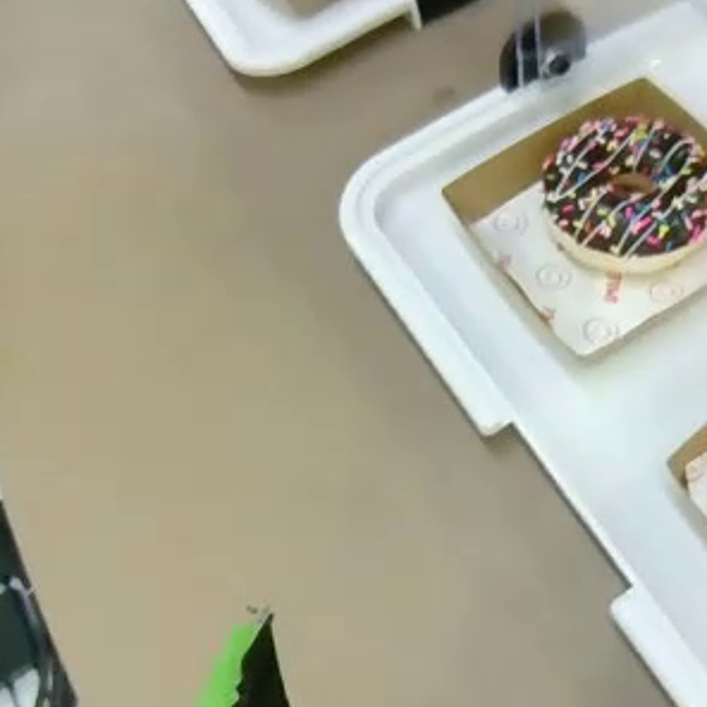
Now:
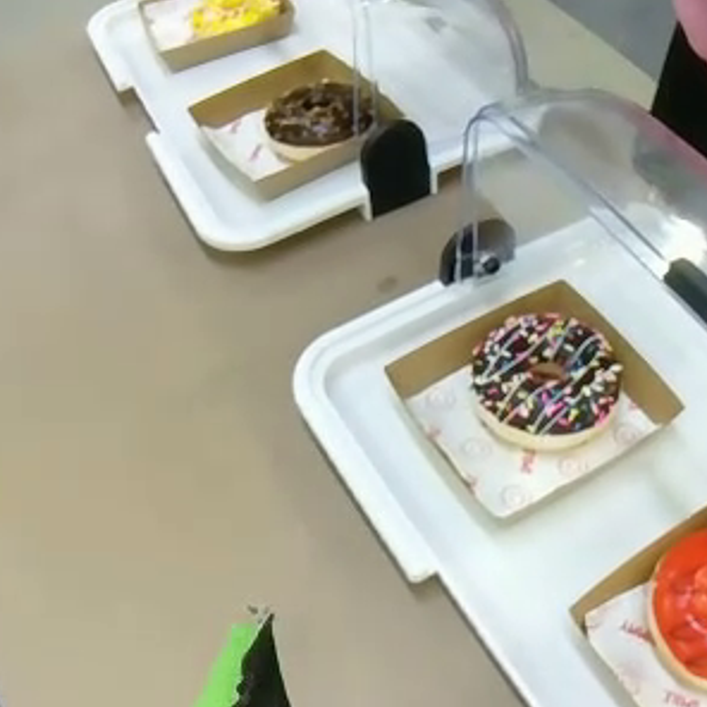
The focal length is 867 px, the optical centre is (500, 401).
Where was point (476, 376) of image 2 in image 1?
[548, 192]
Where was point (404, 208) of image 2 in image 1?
[457, 12]
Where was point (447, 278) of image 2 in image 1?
[509, 82]
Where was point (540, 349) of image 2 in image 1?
[622, 158]
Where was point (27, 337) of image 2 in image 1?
[50, 199]
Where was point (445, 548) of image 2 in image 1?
[521, 394]
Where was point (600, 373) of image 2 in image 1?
[693, 182]
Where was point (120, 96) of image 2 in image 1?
out of view
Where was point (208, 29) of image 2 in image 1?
out of view
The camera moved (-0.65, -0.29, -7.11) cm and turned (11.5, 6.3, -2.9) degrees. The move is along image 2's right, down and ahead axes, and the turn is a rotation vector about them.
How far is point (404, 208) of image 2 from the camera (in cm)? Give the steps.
In image 1: (457, 12)
Lens distortion: too large to triangulate
Depth by eye ≈ 66.3 cm
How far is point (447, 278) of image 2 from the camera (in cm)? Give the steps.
In image 1: (509, 82)
Lens distortion: too large to triangulate
Depth by eye ≈ 57.2 cm
